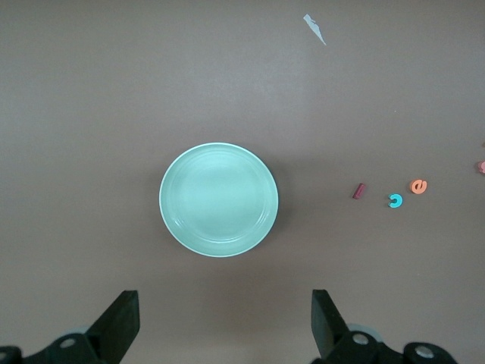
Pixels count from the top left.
(1) in this photo, which way does the green plate at [220, 192] have to slide to end up at the paper scrap: right or left?
1) right
2) left
Solution: 1
(2) Would the fingertips overshoot the paper scrap if the gripper advanced 400 mm?
1) No
2) Yes
Solution: 2
(3) Which direction on screen, down or up, brings the green plate at [220, 192] to the paper scrap?
1) down
2) up
Solution: 2
